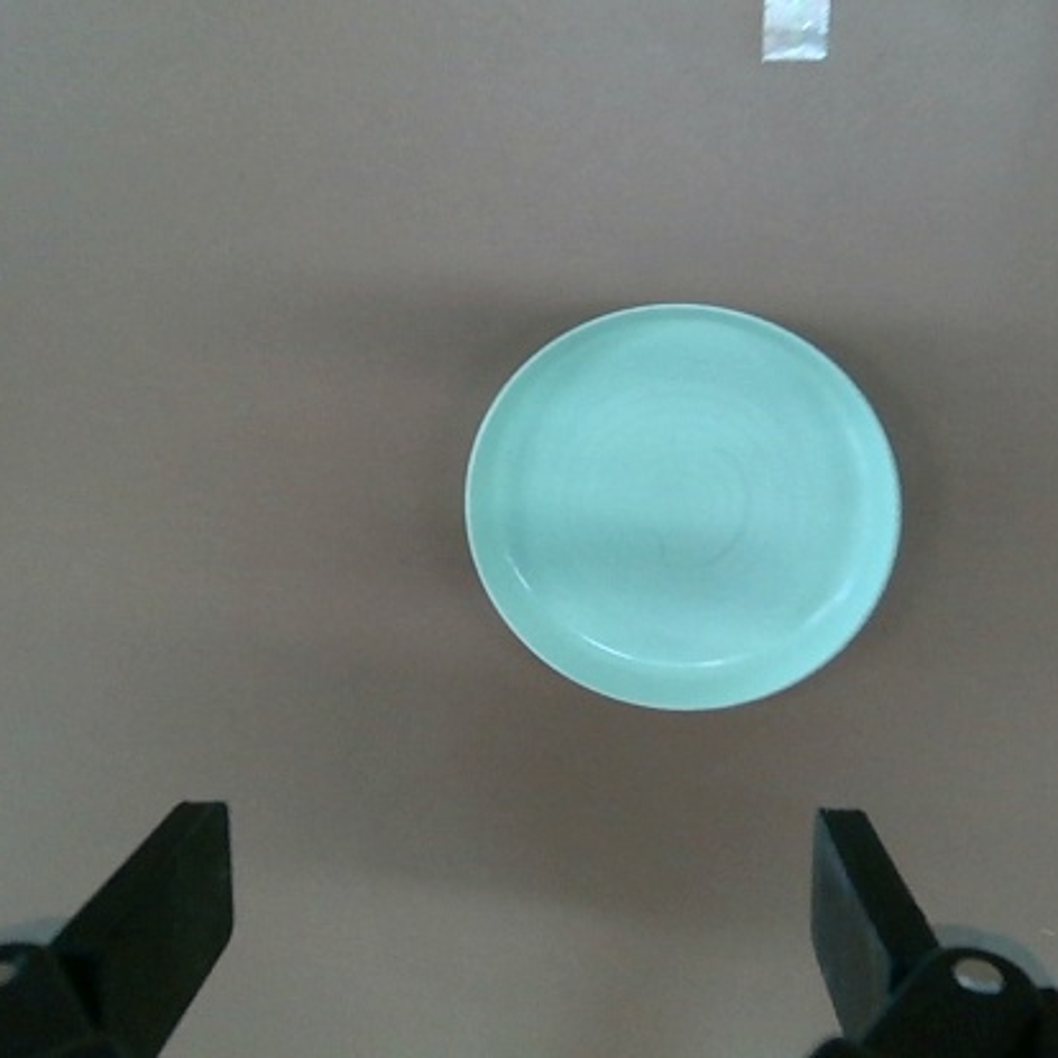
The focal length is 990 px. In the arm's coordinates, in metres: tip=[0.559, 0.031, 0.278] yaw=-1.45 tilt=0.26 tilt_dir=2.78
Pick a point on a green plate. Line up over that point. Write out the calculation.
Green plate: at (686, 476)
Spot straight below the gripper: (640, 399)
Offset right in the image ≈ 0.020 m
Offset up in the image ≈ -0.034 m
Image right, in the arm's axes = (cos(yaw), sin(yaw)) = (cos(-1.45), sin(-1.45)) = (0.121, -0.993)
Image up, in the arm's axes = (-sin(yaw), cos(yaw)) = (0.993, 0.121)
Move = offset right × image right + offset up × image up = 0.020 × (0.121, -0.993) + (-0.034) × (0.993, 0.121) = (-0.031, -0.024) m
New position = tip + move = (0.559, 0.031) + (-0.031, -0.024) = (0.528, 0.007) m
Distance to move = √((-0.031)² + (-0.024)²) = 0.039 m
Lined up already (within 0.02 m)? 0.039 ≥ 0.02, so no
